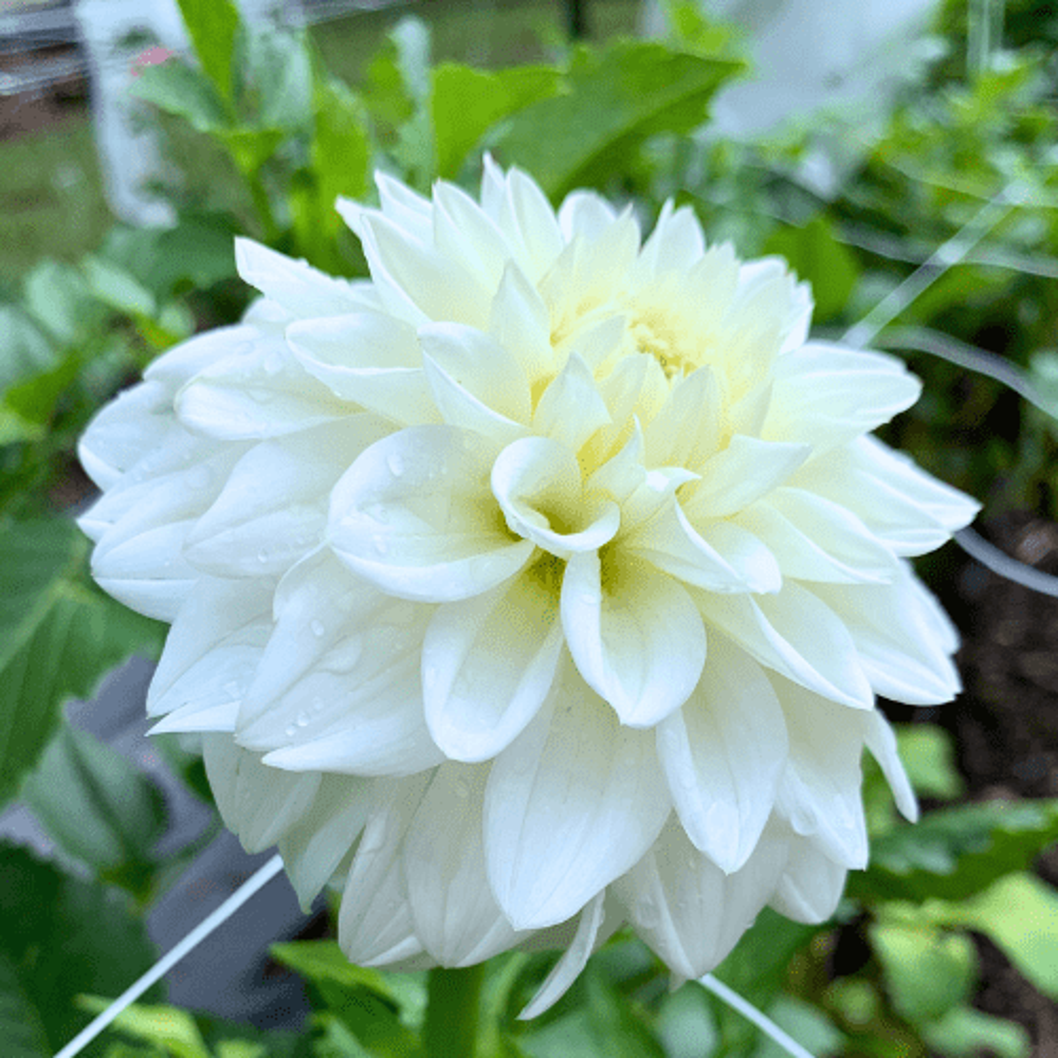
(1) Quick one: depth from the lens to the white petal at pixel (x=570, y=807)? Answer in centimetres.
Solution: The camera is 23.3 centimetres from the white petal at pixel (x=570, y=807).
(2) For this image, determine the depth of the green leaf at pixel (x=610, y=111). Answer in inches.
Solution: I'd say 15.0 inches.
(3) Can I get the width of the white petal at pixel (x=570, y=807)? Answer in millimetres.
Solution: Close to 29 millimetres.
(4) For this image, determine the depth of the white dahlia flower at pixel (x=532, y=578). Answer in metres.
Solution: Approximately 0.251 metres.
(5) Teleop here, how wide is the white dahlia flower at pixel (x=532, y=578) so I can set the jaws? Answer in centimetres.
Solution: 14.3 centimetres
